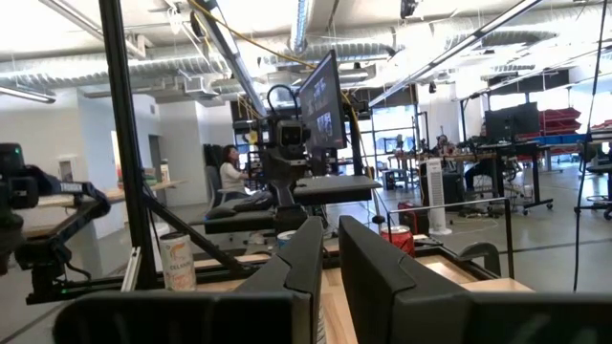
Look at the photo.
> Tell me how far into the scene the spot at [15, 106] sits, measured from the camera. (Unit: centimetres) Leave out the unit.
450.9
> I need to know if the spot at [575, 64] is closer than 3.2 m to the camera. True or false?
false
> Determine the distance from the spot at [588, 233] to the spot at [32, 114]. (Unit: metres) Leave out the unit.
7.158
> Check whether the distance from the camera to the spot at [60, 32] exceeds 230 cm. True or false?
true
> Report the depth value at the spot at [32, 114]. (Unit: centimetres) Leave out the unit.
453.4
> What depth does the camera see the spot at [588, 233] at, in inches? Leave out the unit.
120.4
